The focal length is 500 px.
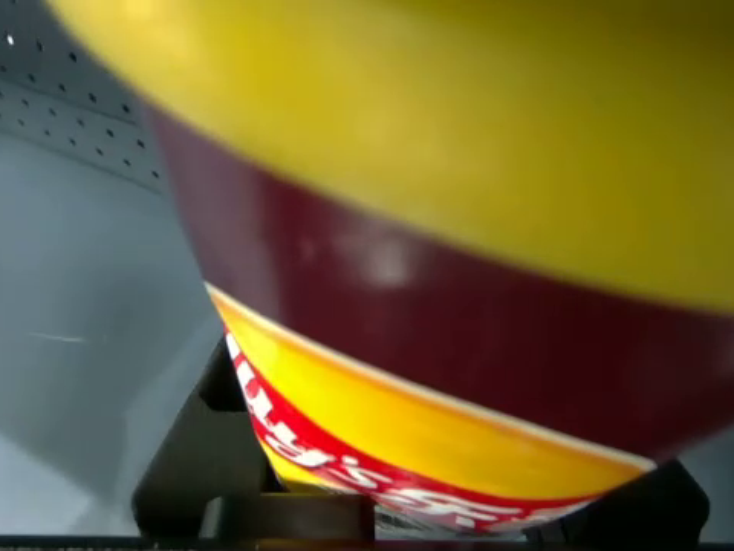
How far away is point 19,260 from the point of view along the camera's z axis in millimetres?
304

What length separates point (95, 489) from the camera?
229 millimetres

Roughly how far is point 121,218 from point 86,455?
0.158m

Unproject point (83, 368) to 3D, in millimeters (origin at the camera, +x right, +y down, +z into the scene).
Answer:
(-153, 50, 263)

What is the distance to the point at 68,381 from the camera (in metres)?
0.258

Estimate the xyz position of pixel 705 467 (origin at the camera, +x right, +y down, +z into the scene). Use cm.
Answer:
(17.3, 9.8, 25.8)

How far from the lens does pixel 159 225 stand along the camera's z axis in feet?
1.075

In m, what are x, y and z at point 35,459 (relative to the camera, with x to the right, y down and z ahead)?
(-0.160, 0.089, 0.234)

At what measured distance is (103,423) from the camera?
0.805 ft

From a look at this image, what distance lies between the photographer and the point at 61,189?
34.4 centimetres

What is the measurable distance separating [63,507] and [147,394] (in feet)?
0.199

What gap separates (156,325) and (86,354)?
3.9 centimetres

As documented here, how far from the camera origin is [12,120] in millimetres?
370

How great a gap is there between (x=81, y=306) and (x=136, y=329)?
3.8 cm

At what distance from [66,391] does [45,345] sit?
3.4cm

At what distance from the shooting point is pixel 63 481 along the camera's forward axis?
0.230m

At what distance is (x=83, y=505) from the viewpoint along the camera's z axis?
0.736 feet

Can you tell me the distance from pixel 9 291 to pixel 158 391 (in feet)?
0.393
